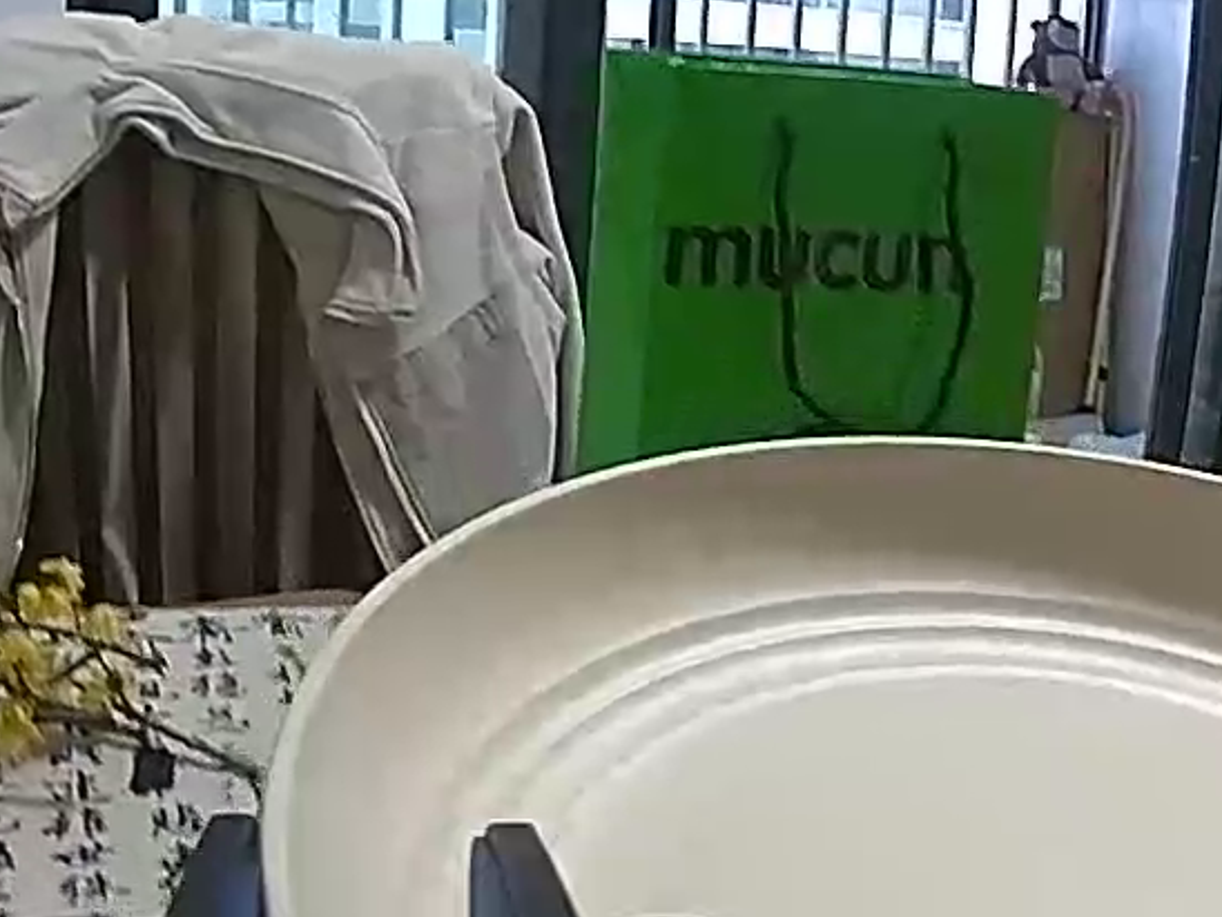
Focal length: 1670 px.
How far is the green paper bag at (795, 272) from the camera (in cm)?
71.1
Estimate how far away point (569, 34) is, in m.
2.220
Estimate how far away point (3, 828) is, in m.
0.611
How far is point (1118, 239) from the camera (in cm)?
413.8
